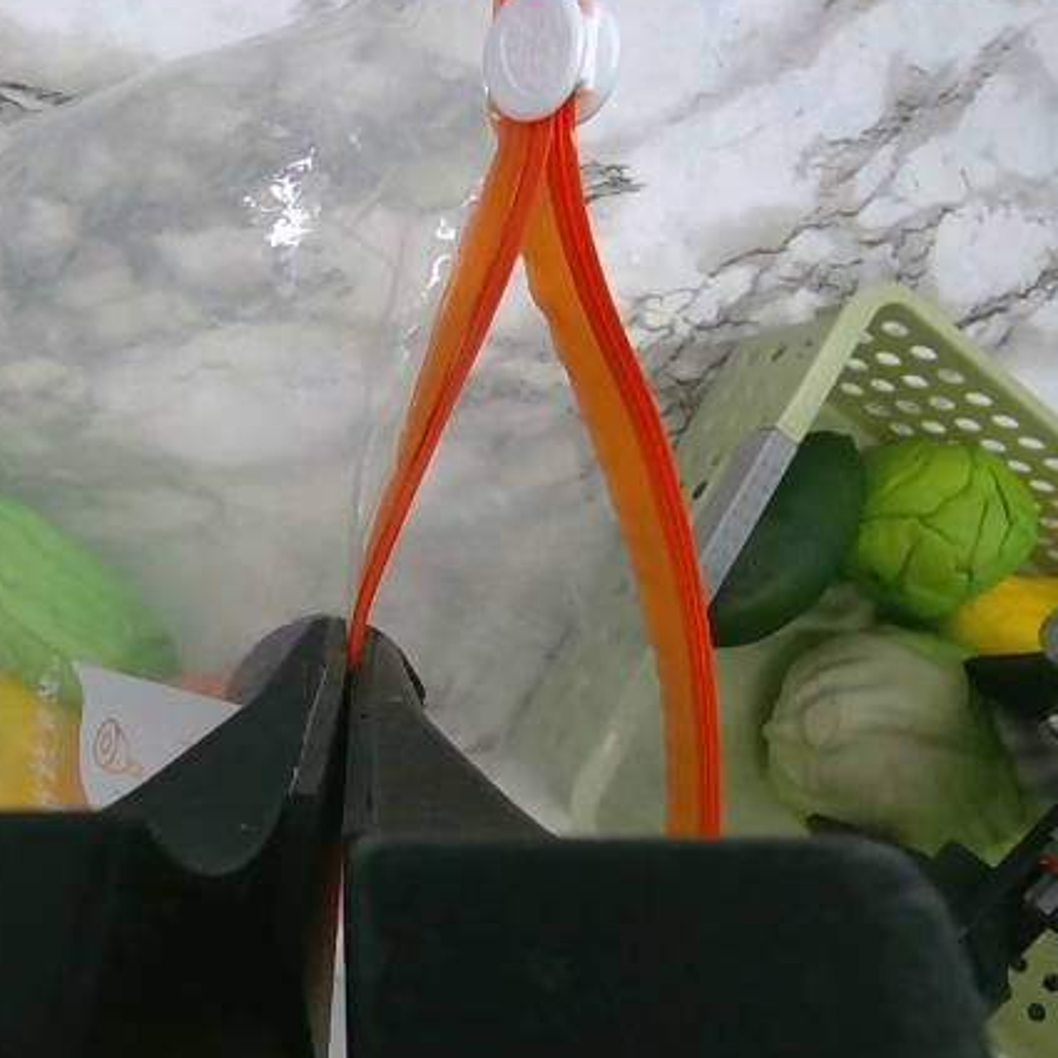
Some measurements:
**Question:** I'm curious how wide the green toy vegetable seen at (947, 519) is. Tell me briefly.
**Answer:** Something like 6.1 cm.

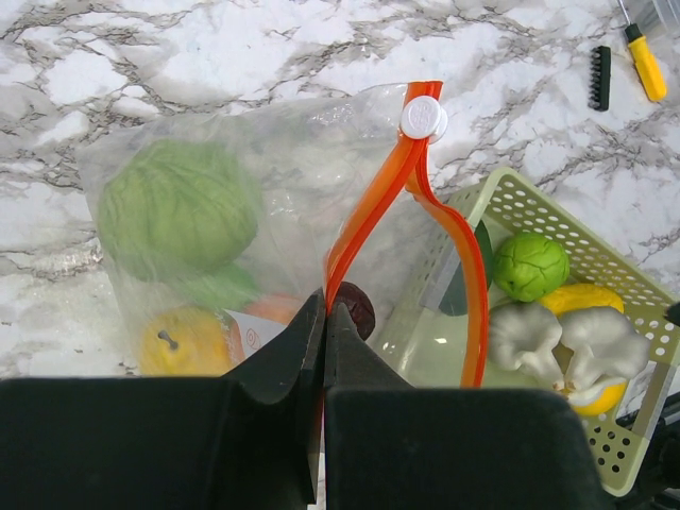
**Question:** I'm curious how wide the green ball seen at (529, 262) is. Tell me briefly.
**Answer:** Something like 6.9 cm.

